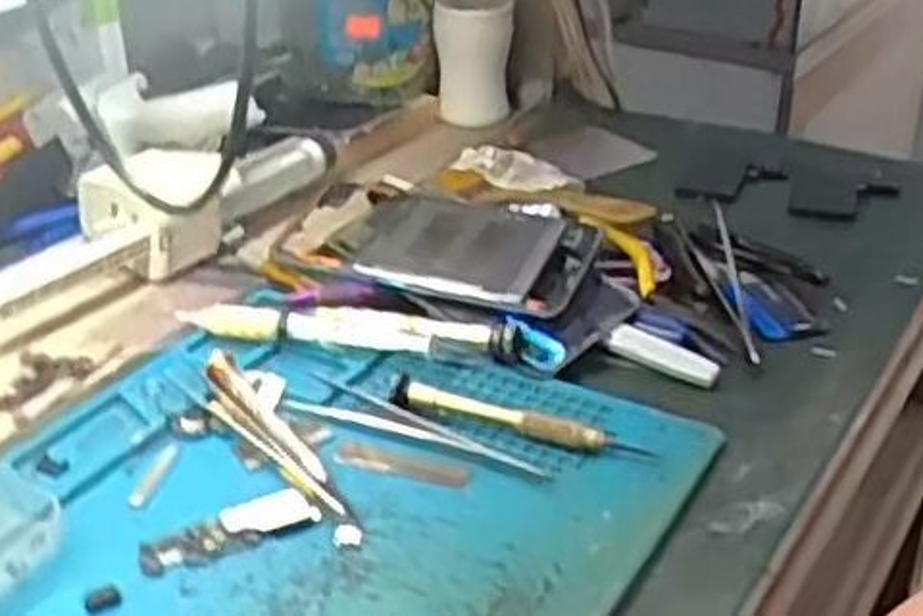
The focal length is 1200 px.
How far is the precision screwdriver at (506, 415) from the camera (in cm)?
50.7
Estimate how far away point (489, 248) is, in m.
0.601
